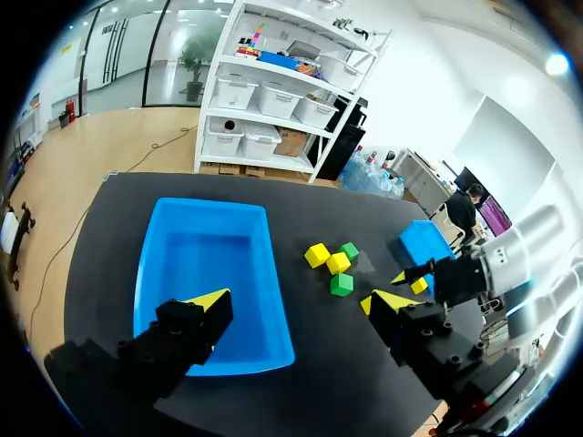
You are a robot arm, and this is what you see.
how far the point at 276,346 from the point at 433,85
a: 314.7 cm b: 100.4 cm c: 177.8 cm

a

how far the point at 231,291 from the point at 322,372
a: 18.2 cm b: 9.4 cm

a

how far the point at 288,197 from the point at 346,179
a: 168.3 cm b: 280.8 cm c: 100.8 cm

a

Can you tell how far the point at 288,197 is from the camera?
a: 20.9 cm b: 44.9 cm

b

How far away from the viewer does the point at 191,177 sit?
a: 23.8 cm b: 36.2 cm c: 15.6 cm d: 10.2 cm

b

